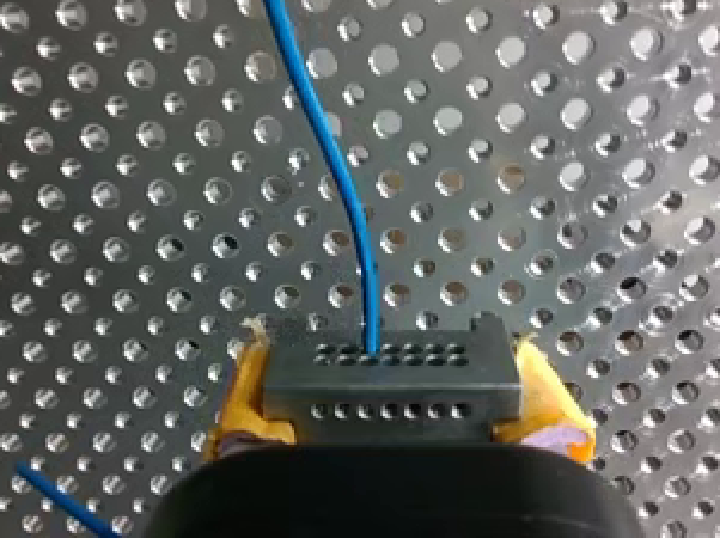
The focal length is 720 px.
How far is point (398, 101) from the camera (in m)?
0.23
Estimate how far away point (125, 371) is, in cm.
27.6
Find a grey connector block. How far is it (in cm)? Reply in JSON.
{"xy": [422, 393], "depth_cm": 11.3}
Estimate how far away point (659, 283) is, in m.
0.24
